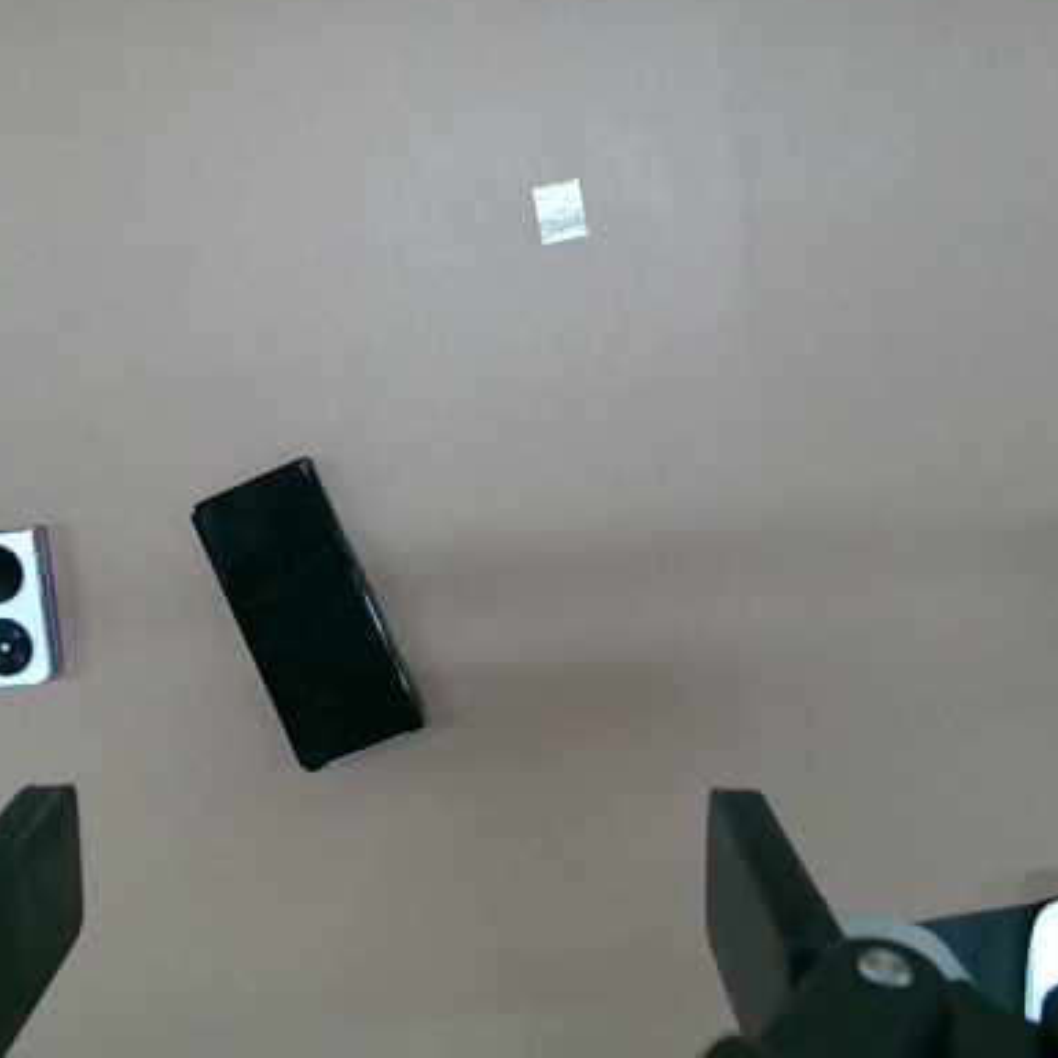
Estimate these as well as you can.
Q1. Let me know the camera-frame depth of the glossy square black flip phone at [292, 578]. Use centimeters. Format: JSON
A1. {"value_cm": 56.2}

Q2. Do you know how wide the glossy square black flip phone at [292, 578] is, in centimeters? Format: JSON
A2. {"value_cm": 7.1}

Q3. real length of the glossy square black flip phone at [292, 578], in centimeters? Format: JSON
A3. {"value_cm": 15.3}

